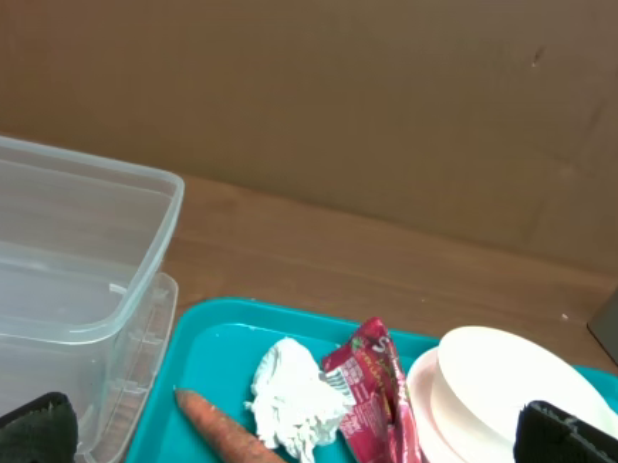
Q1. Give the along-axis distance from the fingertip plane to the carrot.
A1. about 11.7 cm

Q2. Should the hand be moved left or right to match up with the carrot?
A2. left

